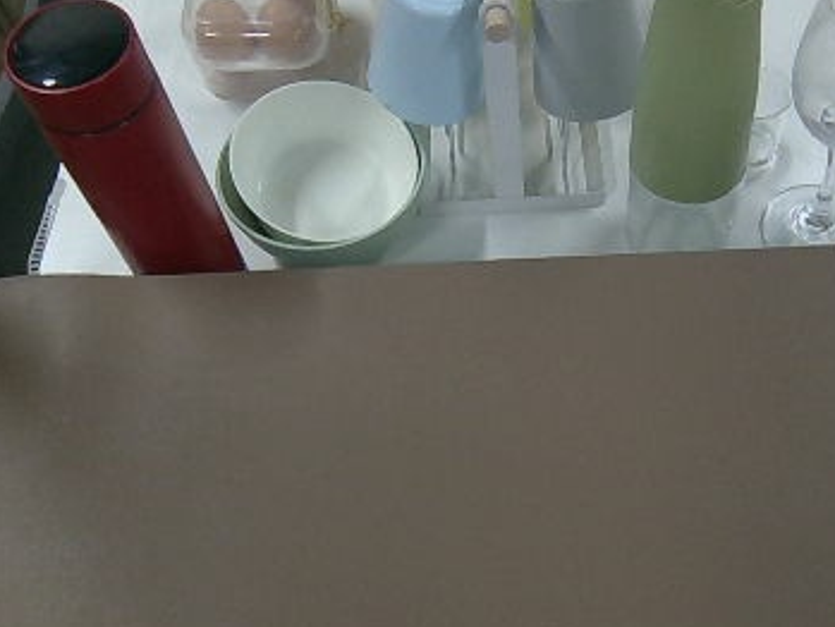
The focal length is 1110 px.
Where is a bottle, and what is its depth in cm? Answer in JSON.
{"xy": [77, 65], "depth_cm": 54.1}
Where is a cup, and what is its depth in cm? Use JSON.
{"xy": [424, 58], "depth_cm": 65.5}
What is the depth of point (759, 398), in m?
0.579
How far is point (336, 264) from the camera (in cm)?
69.6
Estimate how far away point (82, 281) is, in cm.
61.7
